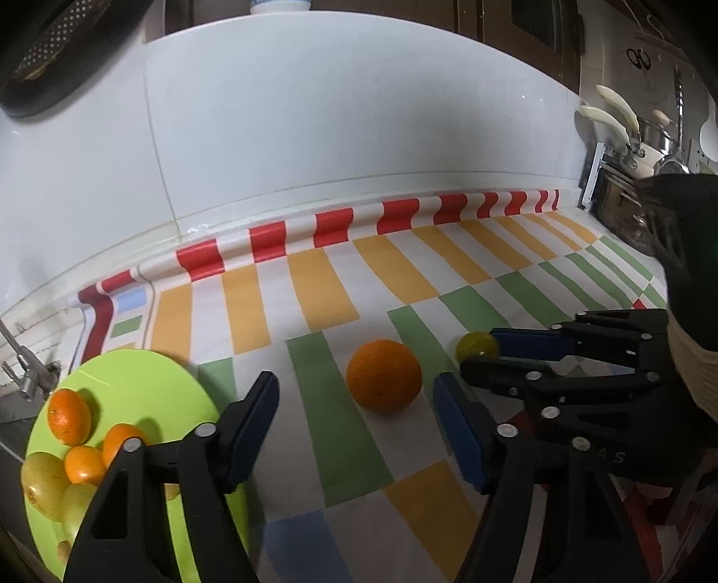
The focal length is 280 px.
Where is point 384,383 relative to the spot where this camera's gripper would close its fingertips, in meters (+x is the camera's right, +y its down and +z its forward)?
(0.014, 0.004, 0.001)

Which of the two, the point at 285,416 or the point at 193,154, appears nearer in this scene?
the point at 285,416

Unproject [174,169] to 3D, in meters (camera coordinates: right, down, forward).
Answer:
(-0.164, -0.123, 0.188)

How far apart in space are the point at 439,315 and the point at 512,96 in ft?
1.082

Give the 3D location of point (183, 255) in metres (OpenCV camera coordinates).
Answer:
(-0.160, -0.046, 0.218)

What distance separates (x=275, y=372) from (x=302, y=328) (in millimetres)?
41

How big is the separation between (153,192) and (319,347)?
21.2 centimetres

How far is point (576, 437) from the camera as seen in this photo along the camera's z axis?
0.061 m

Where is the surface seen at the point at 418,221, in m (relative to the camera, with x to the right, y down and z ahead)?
(0.074, -0.097, 0.307)

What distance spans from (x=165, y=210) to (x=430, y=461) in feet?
0.966

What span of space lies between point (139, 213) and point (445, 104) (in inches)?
13.49

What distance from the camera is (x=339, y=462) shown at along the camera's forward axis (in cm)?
12.8

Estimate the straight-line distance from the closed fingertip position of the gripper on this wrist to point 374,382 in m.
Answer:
0.010

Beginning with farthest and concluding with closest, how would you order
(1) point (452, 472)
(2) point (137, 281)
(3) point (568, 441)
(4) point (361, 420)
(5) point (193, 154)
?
(2) point (137, 281), (5) point (193, 154), (4) point (361, 420), (1) point (452, 472), (3) point (568, 441)

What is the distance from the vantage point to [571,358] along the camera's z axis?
0.168m

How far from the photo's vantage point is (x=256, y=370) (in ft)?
0.563

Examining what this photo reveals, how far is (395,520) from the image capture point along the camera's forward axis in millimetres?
104

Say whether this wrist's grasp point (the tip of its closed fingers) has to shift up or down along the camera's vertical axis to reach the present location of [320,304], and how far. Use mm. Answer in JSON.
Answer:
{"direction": "up", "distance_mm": 35}

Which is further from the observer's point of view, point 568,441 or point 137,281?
point 137,281

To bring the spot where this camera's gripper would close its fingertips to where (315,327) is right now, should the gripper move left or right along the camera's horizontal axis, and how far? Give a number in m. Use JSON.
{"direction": "left", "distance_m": 0.029}

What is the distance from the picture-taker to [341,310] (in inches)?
8.38

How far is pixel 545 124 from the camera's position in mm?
293

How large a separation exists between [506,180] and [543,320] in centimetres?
25.2

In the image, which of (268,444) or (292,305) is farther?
(292,305)

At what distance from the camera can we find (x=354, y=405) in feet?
0.506

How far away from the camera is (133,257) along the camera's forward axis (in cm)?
20.8

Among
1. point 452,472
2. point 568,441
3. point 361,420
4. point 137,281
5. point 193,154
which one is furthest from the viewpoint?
point 137,281
